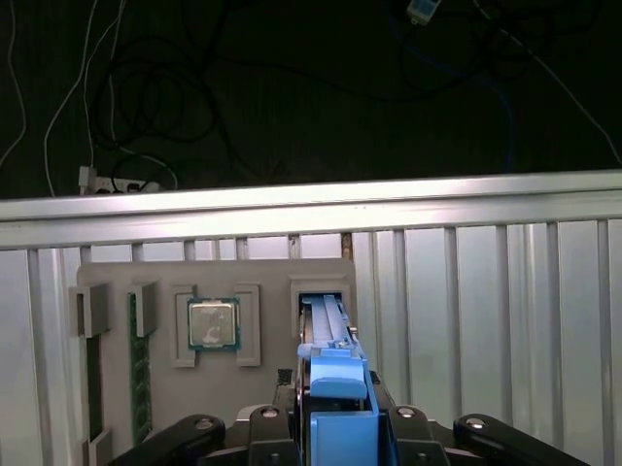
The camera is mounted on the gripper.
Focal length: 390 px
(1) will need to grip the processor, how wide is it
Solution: 3.6 centimeters.
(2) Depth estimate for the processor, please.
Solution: 27.2 centimeters.
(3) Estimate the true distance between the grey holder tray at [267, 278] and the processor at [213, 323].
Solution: 5.0 centimeters.
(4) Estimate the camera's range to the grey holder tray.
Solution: 28.4 centimeters.
